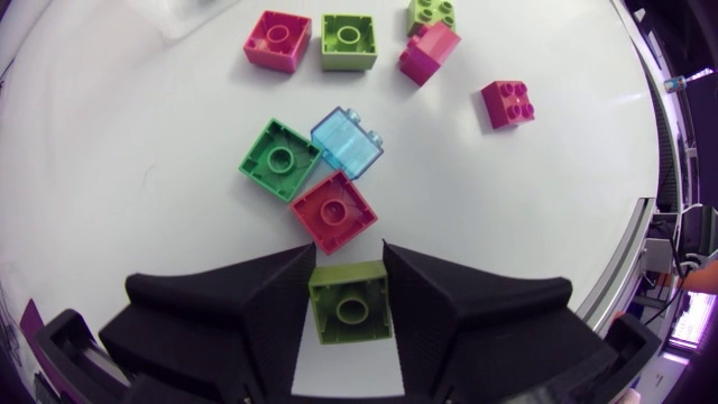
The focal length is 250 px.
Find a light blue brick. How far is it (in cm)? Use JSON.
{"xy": [346, 143], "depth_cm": 12.0}
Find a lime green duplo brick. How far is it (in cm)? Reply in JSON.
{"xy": [349, 305], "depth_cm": 9.7}
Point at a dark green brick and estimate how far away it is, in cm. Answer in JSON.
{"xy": [278, 159], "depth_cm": 13.0}
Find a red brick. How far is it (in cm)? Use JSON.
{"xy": [333, 211], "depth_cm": 12.6}
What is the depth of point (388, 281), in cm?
9.2
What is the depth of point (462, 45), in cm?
16.4
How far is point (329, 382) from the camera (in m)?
0.139
